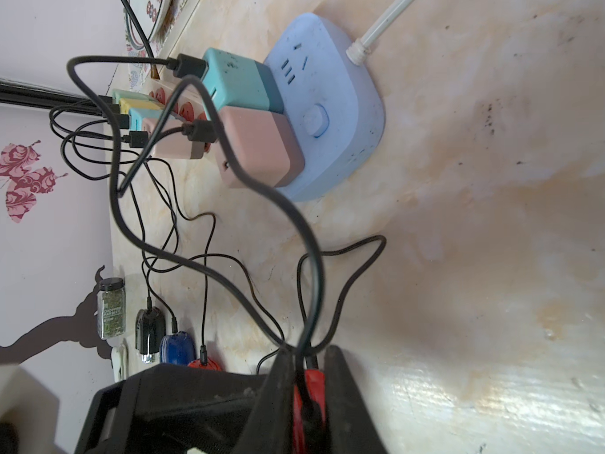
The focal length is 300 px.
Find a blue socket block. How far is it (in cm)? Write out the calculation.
Position in the image: (240, 84)
Opposite edges: (203, 77), (275, 83)
Size in the image = √((275 - 203)² + (83 - 77)²) = 72 px
Actual size ≈ 4.7 cm
Distance = focal length · actual size / size in the image = 300 · 4.7 / 72 = 19.6 cm
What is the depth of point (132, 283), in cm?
59.0
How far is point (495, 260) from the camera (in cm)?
14.1
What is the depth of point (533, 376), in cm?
13.1
